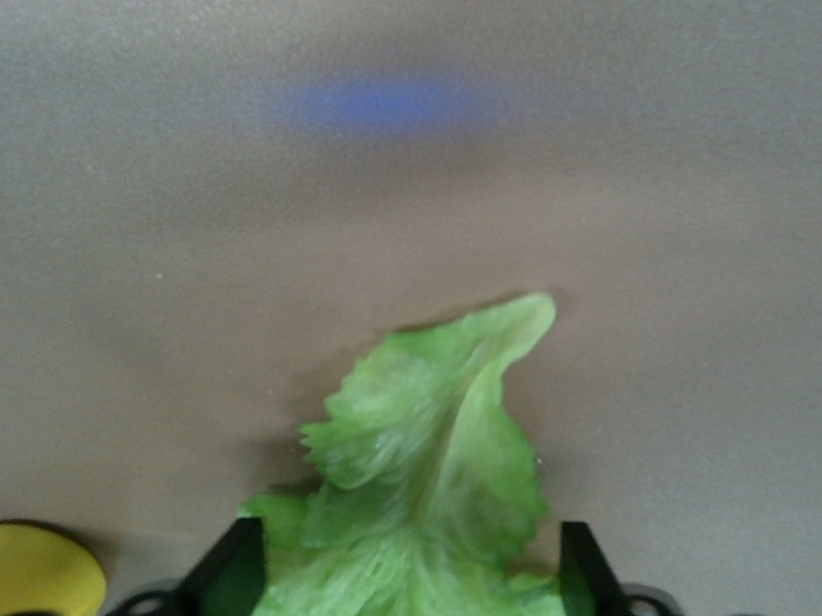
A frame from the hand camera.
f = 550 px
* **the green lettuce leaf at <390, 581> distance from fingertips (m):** 0.023
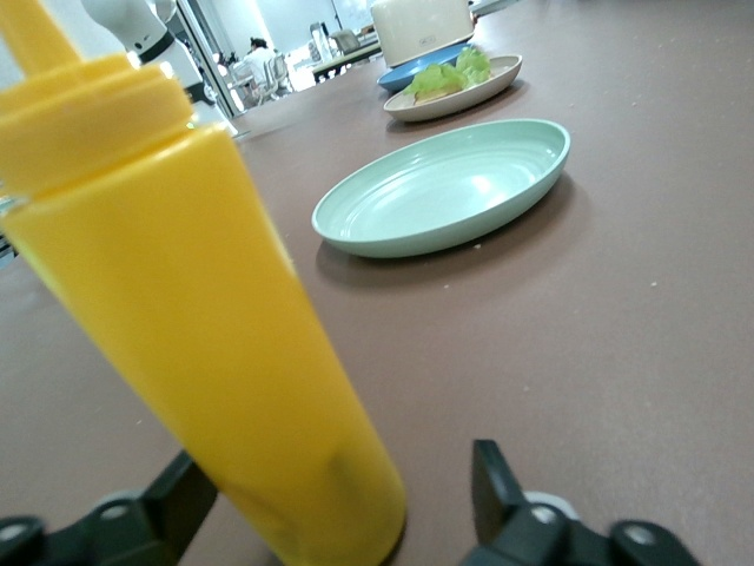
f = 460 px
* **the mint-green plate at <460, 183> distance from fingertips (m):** 0.259
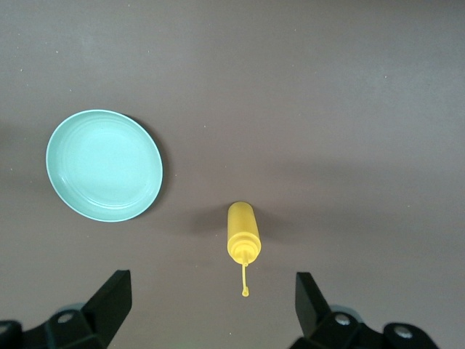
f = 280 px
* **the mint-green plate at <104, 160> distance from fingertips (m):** 0.409
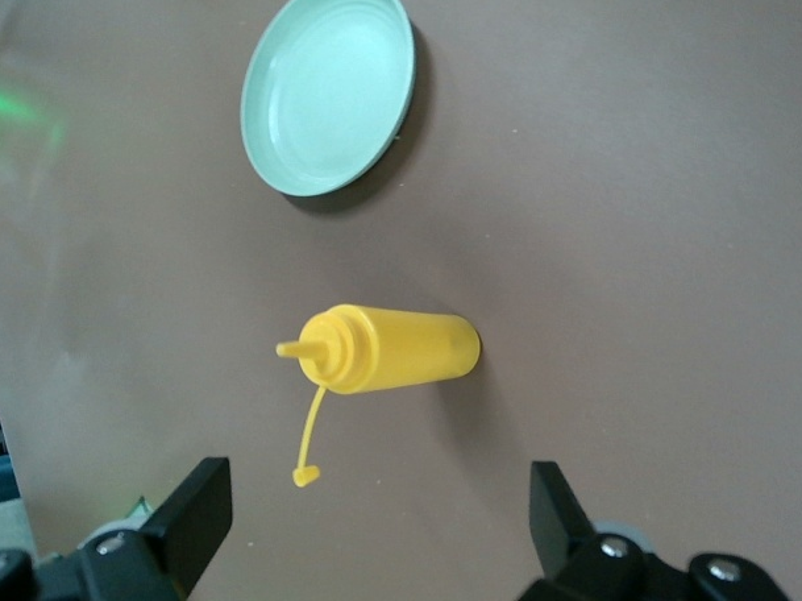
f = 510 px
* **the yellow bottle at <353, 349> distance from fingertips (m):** 0.099
